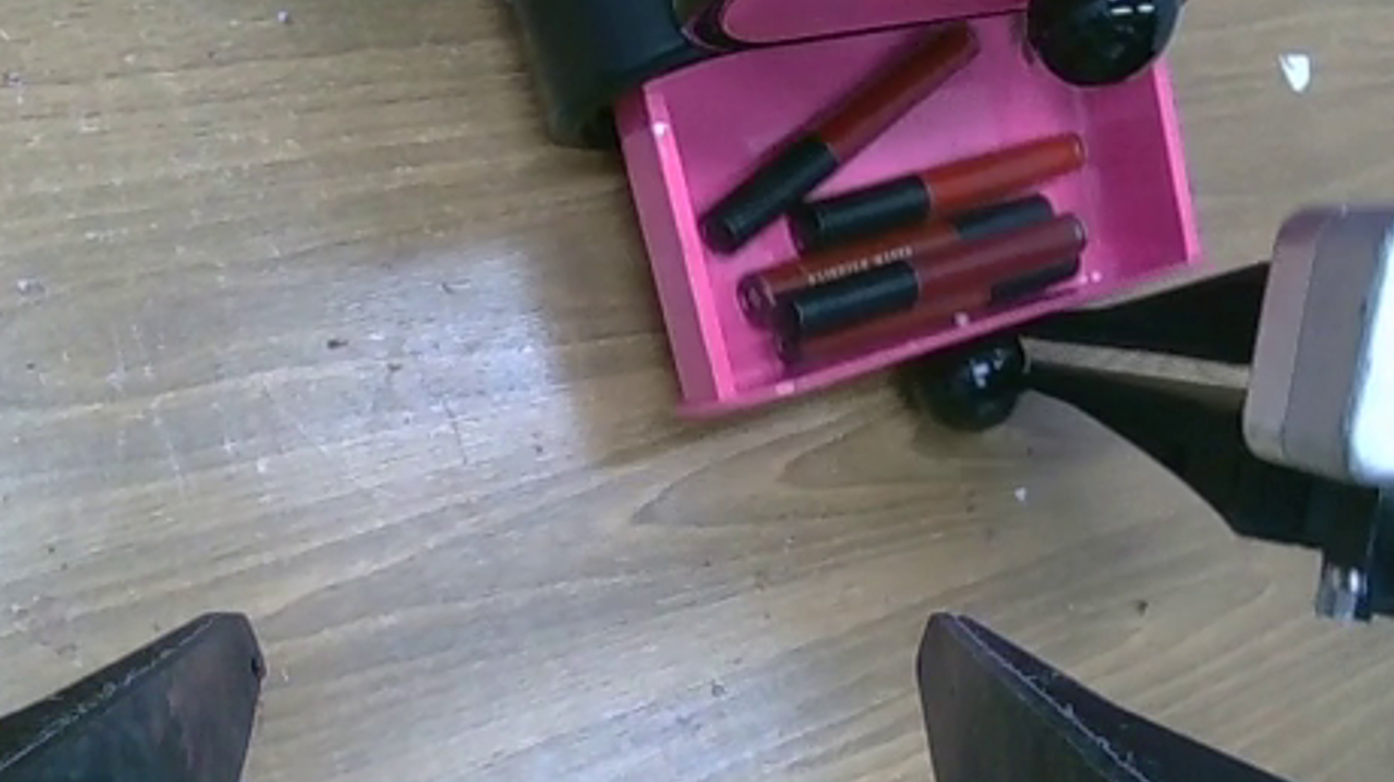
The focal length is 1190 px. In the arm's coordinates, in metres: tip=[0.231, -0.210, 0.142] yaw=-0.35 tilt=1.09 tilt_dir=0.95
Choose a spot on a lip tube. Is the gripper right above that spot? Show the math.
Lip tube: at (907, 201)
Spot straight below the gripper: (348, 659)
Error right in the picture: about 0.132 m
Error up in the picture: about 0.116 m
Picture right, in the arm's axes = (cos(yaw), sin(yaw)) = (cos(-0.35), sin(-0.35)) = (0.939, -0.343)
Picture up, in the arm's axes = (-sin(yaw), cos(yaw)) = (0.343, 0.939)
Move = error right * picture right + error up * picture up = 0.132 * (0.939, -0.343) + 0.116 * (0.343, 0.939) = (0.164, 0.064) m
Target = tip + move = (0.231, -0.210) + (0.164, 0.064) = (0.395, -0.146) m
Length of the move = sqrt(0.164^2 + 0.064^2) = 0.176 m
Lined up (within 0.02 m)? 0.176 >= 0.02, so no
